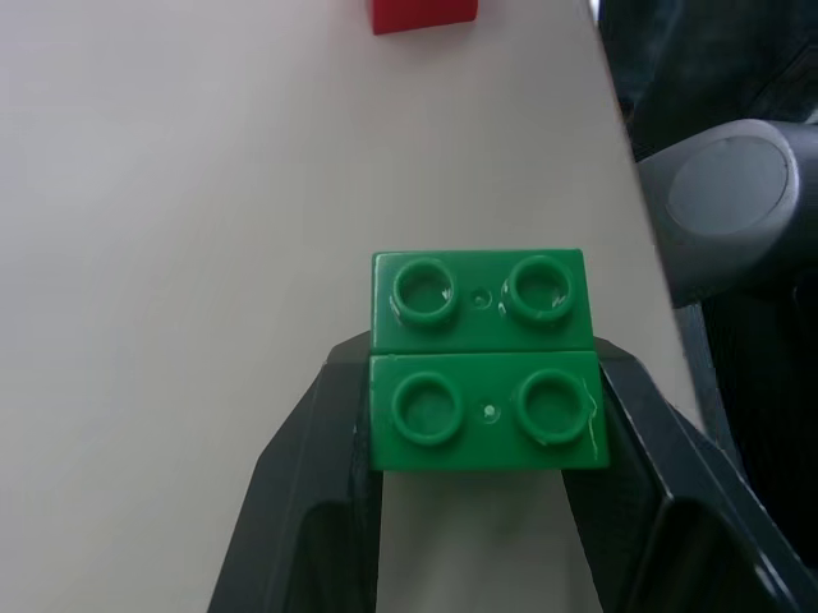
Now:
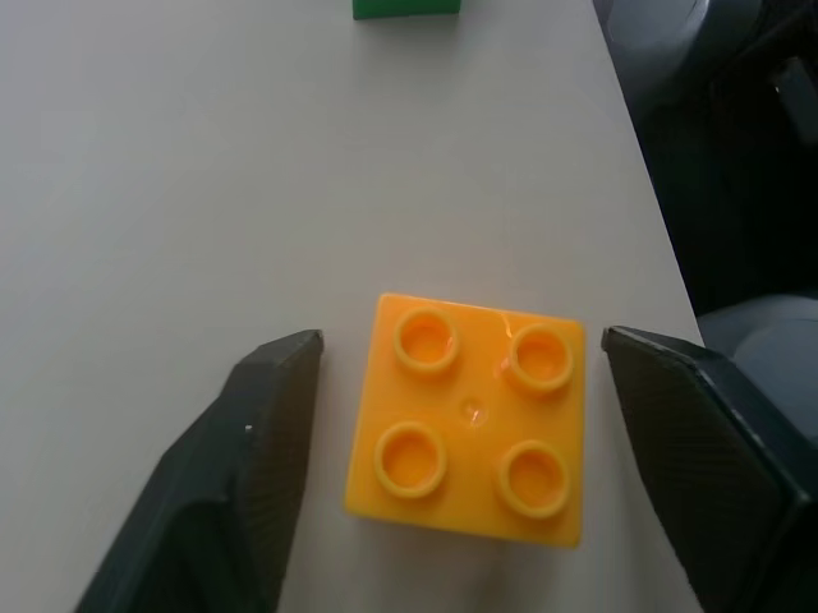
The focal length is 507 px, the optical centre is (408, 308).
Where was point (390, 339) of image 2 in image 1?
moved
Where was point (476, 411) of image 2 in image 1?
moved
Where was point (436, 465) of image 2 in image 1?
moved
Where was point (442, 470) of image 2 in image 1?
moved
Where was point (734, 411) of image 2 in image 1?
on the gripper
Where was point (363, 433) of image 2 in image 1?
moved
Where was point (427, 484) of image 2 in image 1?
moved
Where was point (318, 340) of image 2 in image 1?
moved
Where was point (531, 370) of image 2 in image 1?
moved
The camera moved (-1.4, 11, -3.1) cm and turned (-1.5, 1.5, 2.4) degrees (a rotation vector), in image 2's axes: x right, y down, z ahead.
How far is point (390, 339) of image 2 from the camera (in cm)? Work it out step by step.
In image 1: it moved, so can't triangulate
Estimated depth: about 8.2 cm
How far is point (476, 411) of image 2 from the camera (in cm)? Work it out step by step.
In image 1: it moved, so can't triangulate
Estimated depth: about 7.9 cm
